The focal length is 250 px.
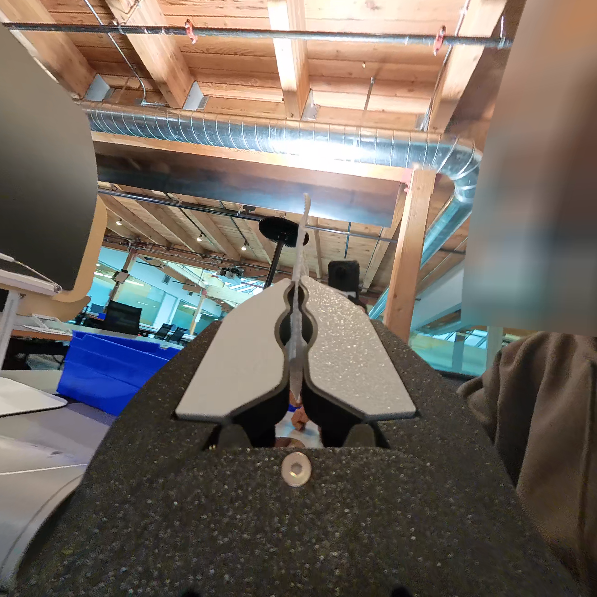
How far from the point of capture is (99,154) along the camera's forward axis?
10.171 ft

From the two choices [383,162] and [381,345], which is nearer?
[381,345]

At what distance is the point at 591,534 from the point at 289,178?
110.63 inches

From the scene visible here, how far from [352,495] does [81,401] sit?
0.52 metres

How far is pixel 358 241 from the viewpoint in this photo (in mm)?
4840

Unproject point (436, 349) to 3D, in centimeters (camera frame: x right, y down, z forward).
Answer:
(268.9, 100.6, 489.5)

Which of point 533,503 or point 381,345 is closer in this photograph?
point 381,345

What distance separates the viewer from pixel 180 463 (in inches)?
2.00

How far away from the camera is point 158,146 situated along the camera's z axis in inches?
110.98

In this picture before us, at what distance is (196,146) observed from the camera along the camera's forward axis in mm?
2724

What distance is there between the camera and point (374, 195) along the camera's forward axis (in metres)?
2.44

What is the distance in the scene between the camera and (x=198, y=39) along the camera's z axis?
7.346ft

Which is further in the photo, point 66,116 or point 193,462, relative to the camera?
point 66,116

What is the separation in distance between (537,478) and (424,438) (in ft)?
1.12

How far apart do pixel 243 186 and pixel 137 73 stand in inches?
66.97

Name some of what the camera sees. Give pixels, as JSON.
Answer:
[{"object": "thin white bag", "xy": [302, 245]}]

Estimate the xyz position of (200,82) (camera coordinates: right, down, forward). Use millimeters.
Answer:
(-1029, -2261, 2626)

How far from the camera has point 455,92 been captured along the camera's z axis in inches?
70.07
